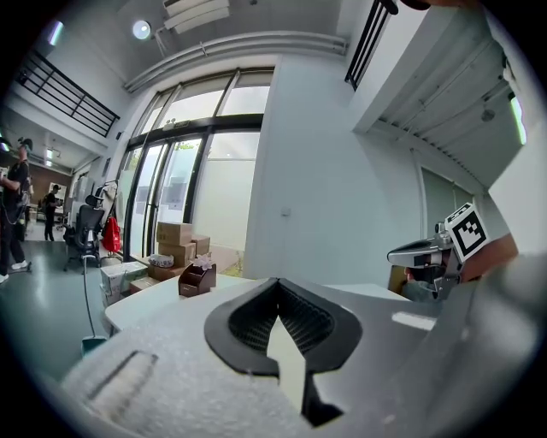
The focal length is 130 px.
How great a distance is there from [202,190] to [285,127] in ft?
4.499

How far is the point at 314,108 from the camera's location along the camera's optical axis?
1397 mm

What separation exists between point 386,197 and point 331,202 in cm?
76.2

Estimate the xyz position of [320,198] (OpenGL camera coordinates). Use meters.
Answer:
(0.482, 0.184, -1.280)

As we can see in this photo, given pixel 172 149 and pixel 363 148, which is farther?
pixel 172 149

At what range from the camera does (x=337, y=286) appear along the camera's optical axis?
0.680 meters

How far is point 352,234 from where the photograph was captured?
48.49 inches

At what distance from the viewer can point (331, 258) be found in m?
1.219

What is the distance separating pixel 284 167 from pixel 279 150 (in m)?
0.220

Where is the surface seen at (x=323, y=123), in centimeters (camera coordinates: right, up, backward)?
(62.3, 117.8, -136.7)

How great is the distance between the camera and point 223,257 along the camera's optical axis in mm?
1557

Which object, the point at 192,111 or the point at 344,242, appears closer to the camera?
the point at 344,242

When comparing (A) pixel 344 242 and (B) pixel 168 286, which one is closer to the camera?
(B) pixel 168 286

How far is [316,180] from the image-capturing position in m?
1.299

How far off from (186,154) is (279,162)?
1.585 m

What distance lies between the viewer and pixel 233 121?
1659 mm

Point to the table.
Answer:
[162,300]

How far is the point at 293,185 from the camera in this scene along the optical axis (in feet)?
4.276
